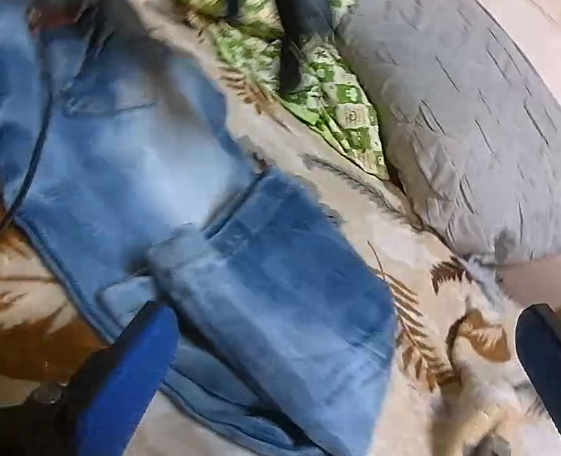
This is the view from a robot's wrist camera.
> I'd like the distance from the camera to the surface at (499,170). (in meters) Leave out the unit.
0.626
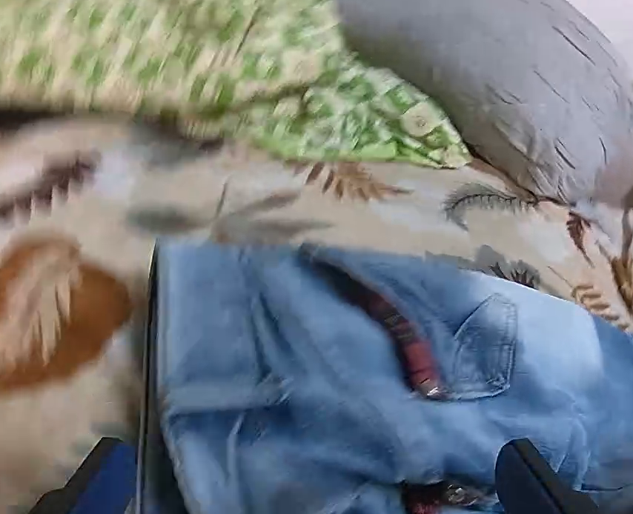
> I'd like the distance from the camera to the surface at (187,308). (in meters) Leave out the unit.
0.203
